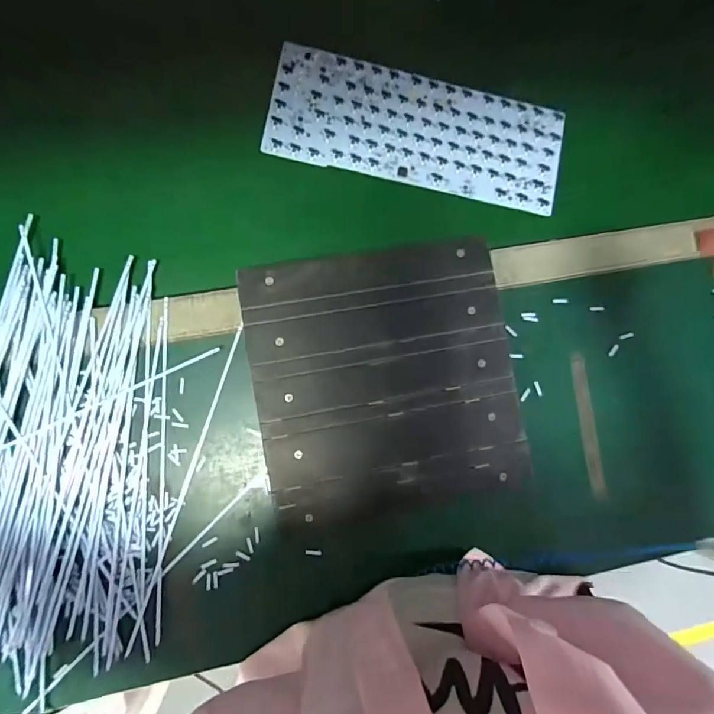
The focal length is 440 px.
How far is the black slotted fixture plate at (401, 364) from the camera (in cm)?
42.1
